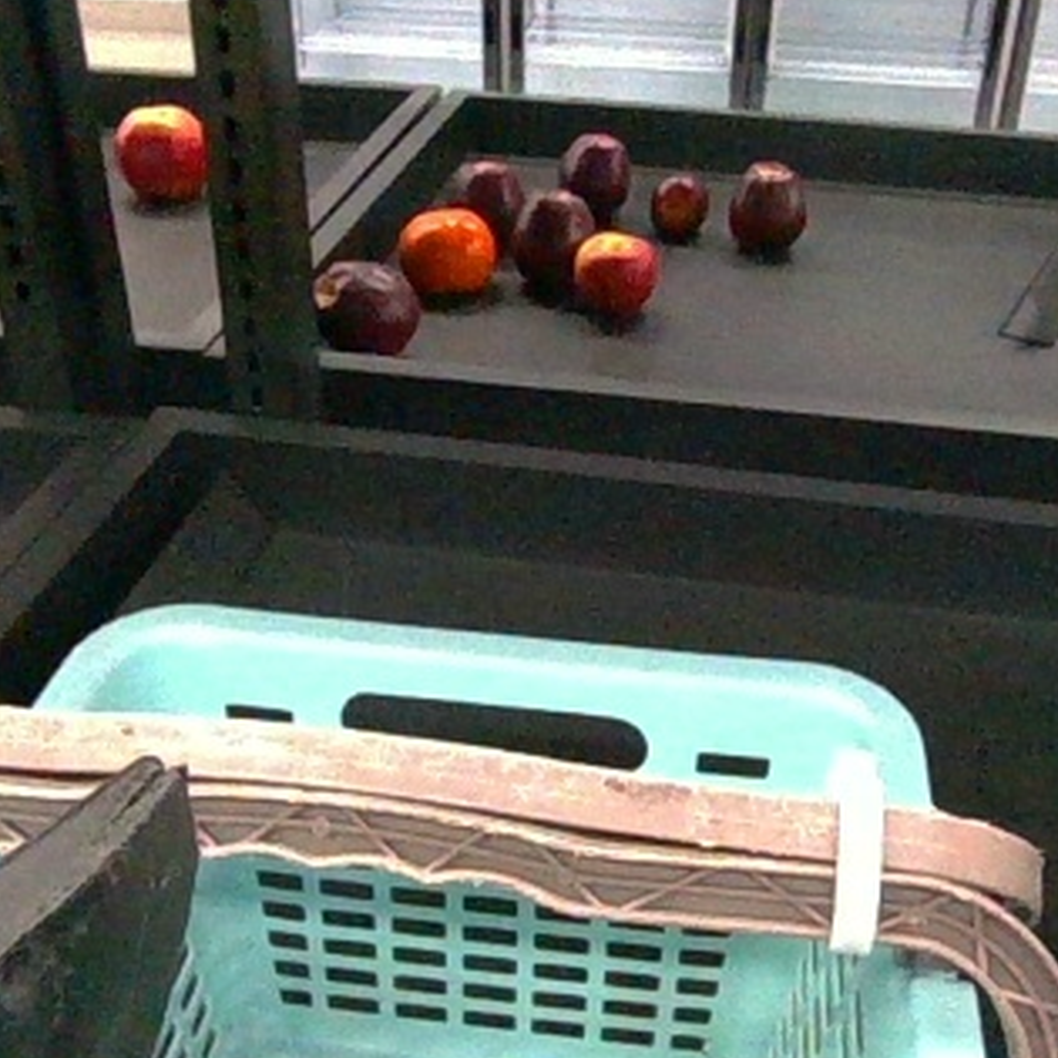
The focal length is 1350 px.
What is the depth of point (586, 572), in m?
0.84
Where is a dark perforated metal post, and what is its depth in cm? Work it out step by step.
Location: (250, 21)
Edge pixels: (196, 65), (293, 57)
Span in pixels = √((293 - 196)² + (65 - 57)²) = 97 px
Actual span ≈ 5.6 cm
Depth = focal length × actual span / span in pixels = 1350 × 5.6 / 97 = 77.9 cm
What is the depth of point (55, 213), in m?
0.83
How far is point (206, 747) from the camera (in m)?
0.31
